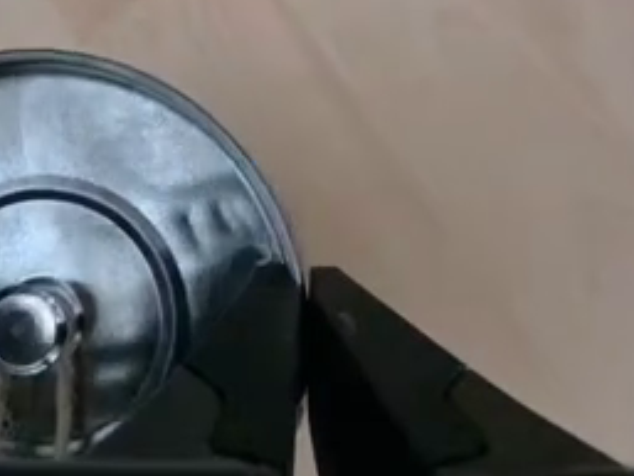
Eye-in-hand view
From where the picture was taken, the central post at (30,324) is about 11.4 centimeters away.
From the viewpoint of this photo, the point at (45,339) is 11.4 centimeters away.
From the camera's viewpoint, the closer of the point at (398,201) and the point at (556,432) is the point at (556,432).
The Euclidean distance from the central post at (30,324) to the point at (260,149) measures 8.1 centimeters.
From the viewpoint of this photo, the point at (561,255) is 18.6 centimeters away.
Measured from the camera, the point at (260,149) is 18.2 centimeters away.
